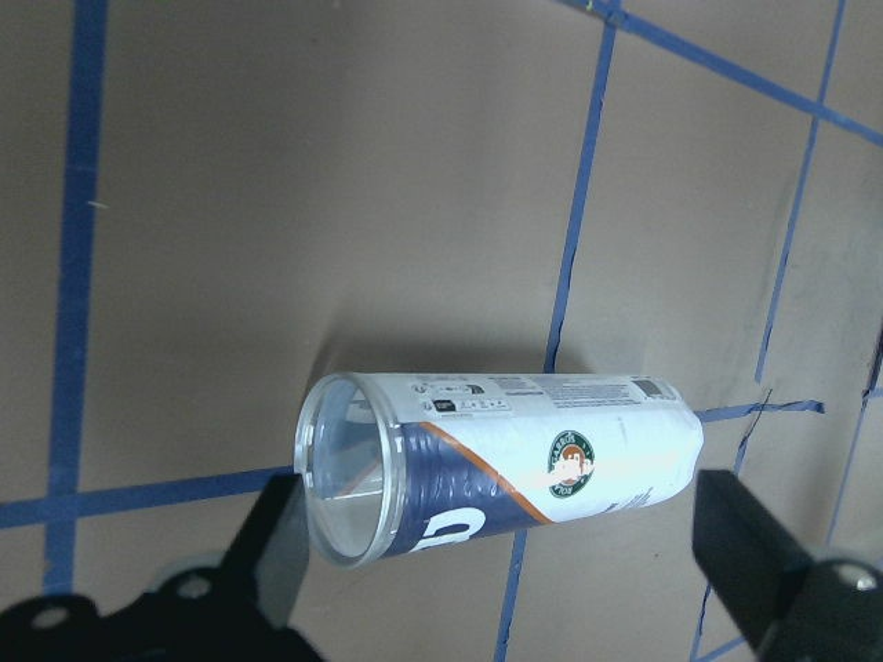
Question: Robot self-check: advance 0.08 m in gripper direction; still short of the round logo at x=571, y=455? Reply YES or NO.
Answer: YES

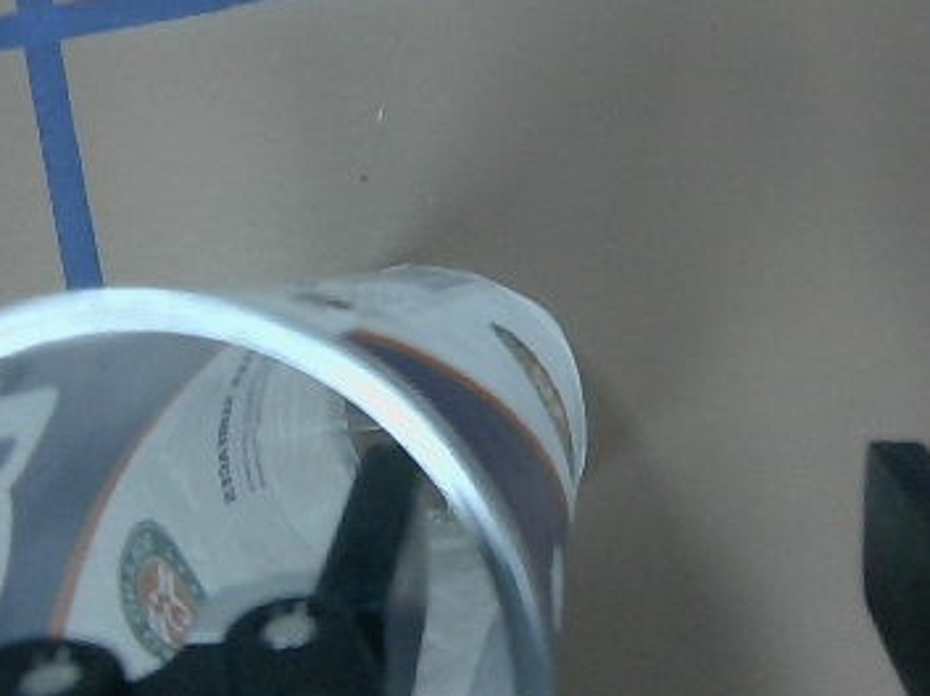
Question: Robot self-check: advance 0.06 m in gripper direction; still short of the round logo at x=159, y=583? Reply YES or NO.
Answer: NO

